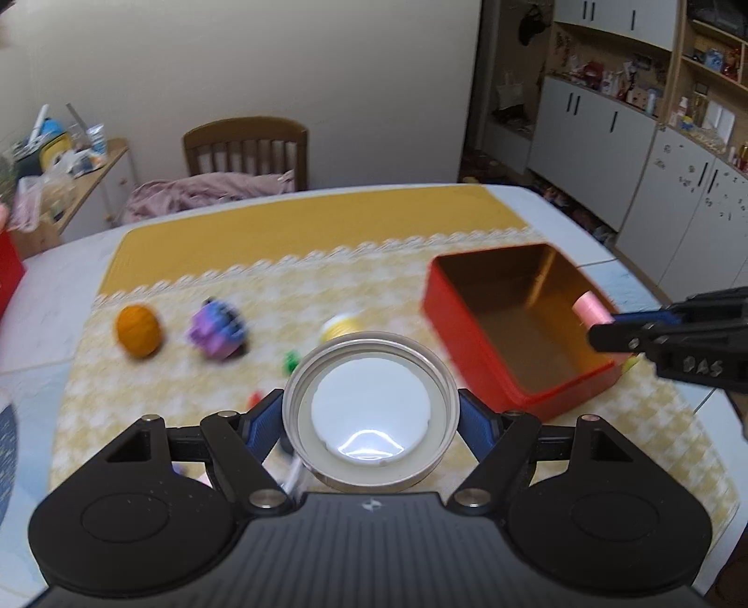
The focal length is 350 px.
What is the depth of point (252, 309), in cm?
37.9
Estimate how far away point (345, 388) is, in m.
0.149
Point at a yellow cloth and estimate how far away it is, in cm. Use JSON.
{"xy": [294, 227], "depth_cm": 50.1}
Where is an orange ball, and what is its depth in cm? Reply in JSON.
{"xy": [139, 330], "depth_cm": 29.5}
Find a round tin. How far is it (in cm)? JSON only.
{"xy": [398, 474], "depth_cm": 12.5}
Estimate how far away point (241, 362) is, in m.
0.327
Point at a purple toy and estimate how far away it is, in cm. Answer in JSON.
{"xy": [216, 332], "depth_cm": 30.0}
